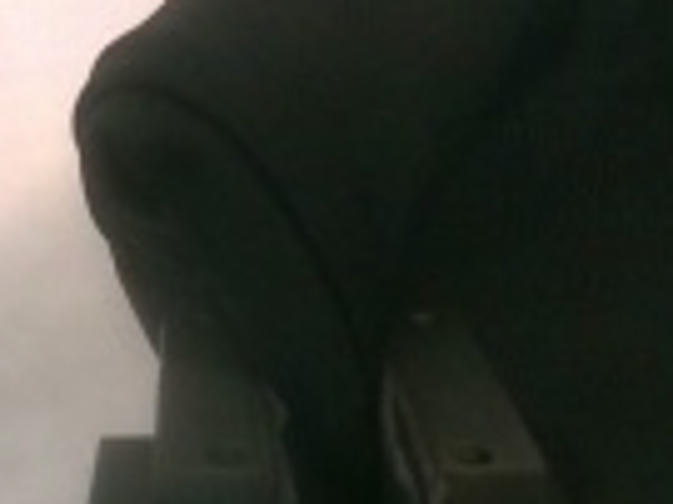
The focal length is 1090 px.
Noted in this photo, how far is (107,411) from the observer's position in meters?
0.237

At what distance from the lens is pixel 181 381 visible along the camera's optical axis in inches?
3.51

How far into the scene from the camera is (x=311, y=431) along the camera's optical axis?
96 millimetres

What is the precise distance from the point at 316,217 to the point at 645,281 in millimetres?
99

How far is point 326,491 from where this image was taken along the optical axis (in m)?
0.096

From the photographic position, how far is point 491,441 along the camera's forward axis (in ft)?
0.273

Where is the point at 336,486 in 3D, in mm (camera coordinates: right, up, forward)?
(0, -21, 96)

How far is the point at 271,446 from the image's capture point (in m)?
0.082

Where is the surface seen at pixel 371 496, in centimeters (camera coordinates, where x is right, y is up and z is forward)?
(0.3, -2.2, 9.6)

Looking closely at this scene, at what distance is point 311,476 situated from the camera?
0.317 feet

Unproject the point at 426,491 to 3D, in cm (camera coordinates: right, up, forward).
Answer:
(0.6, -1.8, 8.0)

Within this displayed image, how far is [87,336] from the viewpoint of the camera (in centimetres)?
23.5

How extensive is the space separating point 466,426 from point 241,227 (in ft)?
0.085

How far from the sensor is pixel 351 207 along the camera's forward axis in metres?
0.106
